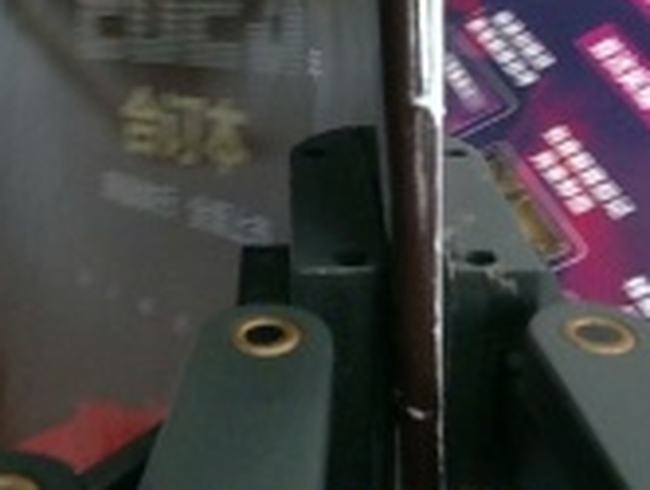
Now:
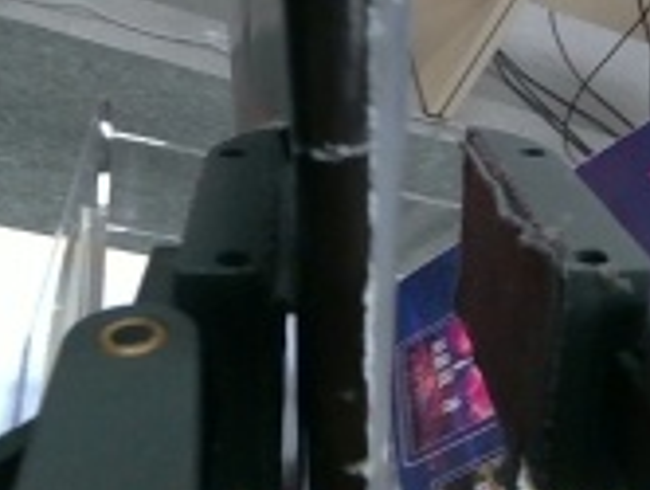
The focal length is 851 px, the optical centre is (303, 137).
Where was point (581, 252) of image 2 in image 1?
on the gripper
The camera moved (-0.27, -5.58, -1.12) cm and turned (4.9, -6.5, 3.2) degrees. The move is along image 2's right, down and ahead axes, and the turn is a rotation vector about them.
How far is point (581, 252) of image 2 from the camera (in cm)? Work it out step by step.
Same point in image 1: it moves with the camera, so can't triangulate
Depth by eye: about 7.7 cm
